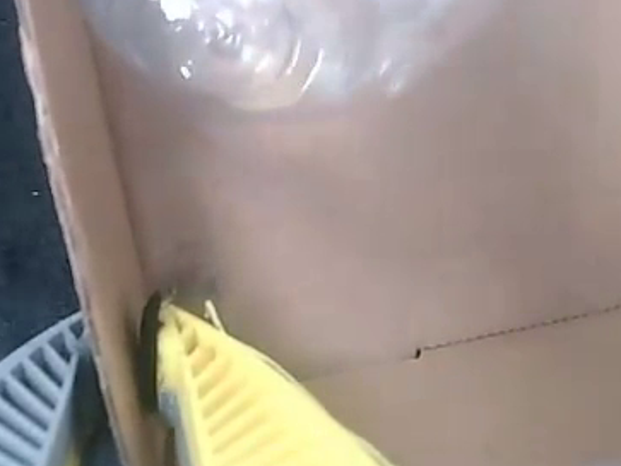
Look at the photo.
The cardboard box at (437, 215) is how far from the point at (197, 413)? 7 centimeters
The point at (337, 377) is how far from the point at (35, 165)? 7 centimeters
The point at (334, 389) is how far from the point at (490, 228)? 4 centimeters
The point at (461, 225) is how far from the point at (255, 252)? 4 centimeters
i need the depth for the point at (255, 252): 15 centimeters
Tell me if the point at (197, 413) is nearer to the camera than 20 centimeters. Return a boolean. true
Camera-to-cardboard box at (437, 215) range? 15 centimeters
